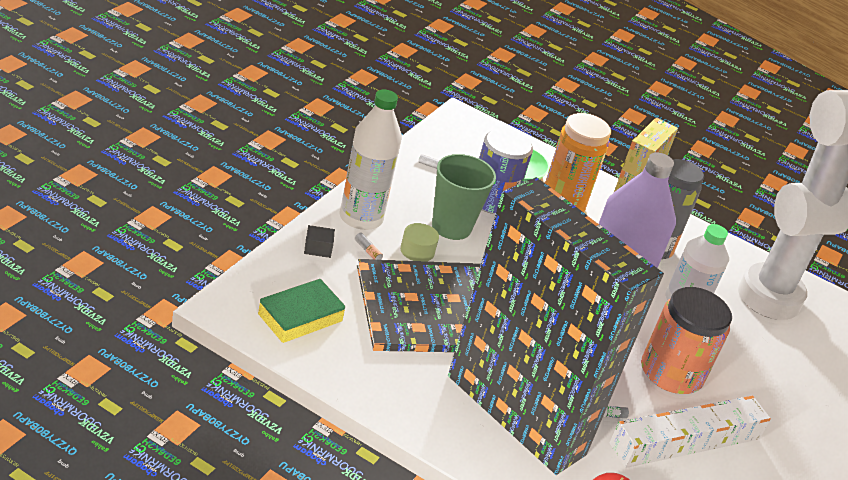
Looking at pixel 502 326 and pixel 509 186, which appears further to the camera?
pixel 509 186

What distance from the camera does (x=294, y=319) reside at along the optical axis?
1.478 m

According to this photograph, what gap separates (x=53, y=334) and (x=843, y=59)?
274.3 centimetres

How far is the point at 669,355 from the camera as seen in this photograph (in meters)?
1.516

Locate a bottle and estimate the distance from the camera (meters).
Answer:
(372,165), 1.619 meters

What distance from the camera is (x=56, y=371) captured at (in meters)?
2.334

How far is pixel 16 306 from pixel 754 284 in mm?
1509

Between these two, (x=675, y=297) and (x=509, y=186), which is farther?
(x=509, y=186)

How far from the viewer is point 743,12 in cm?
411.3

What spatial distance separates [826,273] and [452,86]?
1.166 metres

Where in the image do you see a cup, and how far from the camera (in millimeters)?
(459, 201), 1657 millimeters

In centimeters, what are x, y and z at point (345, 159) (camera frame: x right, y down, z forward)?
(-20.4, -20.9, 308.1)

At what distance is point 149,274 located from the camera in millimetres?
2600

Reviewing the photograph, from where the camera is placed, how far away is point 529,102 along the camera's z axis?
348.7cm

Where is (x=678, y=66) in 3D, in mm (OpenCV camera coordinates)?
(824, -562, 3848)

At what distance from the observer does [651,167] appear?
4.568 feet

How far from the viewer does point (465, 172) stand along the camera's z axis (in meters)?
1.717

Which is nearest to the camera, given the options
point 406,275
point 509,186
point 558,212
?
point 558,212

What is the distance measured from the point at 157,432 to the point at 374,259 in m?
0.850
